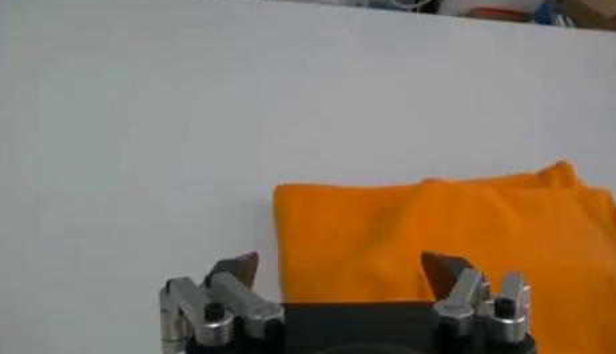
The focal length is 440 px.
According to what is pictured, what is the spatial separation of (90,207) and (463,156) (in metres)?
0.297

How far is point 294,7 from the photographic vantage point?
56.5 centimetres

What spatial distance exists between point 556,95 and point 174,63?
436 mm

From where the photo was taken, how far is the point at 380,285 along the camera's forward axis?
26.0cm

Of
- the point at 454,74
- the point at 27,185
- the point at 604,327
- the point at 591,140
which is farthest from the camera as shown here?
the point at 454,74

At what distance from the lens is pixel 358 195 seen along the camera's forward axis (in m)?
0.312

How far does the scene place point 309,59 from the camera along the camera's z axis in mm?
469

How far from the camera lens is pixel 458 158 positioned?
0.385 metres

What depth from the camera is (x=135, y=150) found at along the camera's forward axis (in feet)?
1.058

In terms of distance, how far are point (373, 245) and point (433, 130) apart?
174 mm

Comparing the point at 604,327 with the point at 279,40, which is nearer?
the point at 604,327

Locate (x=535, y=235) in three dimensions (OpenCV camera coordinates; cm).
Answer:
(16.1, 4.2, 30.8)

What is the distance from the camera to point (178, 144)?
33.5 centimetres

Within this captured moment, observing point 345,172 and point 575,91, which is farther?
point 575,91

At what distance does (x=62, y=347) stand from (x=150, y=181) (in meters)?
0.118

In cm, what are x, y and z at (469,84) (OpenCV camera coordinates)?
(18.5, -10.5, 49.3)

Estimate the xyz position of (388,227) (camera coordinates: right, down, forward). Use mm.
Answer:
(53, 33, 291)

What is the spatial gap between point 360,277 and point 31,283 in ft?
0.584

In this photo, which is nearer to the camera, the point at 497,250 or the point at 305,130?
the point at 497,250

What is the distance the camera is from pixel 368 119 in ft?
1.327

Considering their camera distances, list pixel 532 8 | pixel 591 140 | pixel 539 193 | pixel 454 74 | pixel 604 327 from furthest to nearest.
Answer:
pixel 532 8, pixel 454 74, pixel 591 140, pixel 539 193, pixel 604 327

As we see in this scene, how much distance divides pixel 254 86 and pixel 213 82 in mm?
38

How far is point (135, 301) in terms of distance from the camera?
239mm
